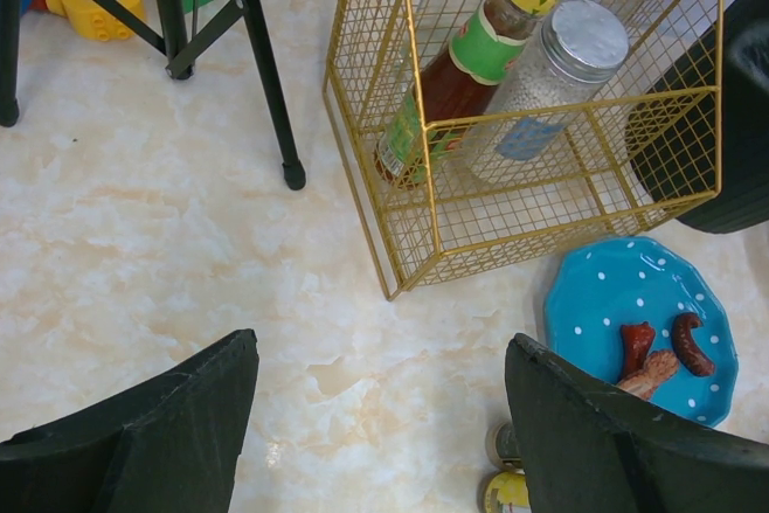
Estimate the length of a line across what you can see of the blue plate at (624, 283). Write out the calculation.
True size: about 19.1 cm
Edges: (557, 277), (737, 360)
Apparent size = sqrt((737 - 557)^2 + (360 - 277)^2) = 198 px
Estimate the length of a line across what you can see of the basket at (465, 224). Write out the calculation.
True size: about 33.8 cm
Edges: (340, 149), (719, 149)
Apparent size = 719 - 340 = 379 px
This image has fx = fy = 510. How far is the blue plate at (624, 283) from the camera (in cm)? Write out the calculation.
Depth = focal length * true size / apparent size = 510 * 19.1 / 198 = 49.2 cm
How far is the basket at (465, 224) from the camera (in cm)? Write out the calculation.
Depth = focal length * true size / apparent size = 510 * 33.8 / 379 = 45.5 cm
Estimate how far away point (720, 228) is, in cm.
53.1
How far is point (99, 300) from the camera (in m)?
0.375
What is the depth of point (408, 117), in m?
0.356
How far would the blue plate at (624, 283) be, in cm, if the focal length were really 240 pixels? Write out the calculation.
Depth = focal length * true size / apparent size = 240 * 19.1 / 198 = 23.2 cm
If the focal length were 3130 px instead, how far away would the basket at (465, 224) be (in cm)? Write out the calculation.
Depth = focal length * true size / apparent size = 3130 * 33.8 / 379 = 279.1 cm
